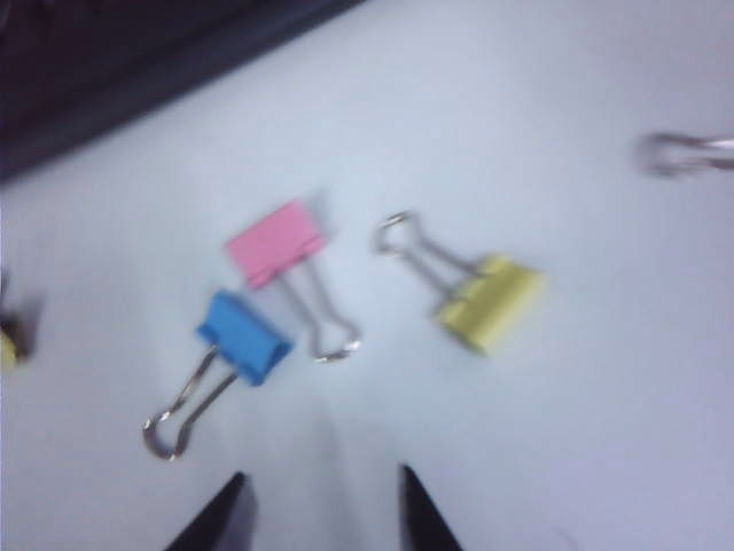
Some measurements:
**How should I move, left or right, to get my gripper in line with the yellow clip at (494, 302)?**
Should be right.

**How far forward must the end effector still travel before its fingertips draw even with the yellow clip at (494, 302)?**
Approx. 57 millimetres.

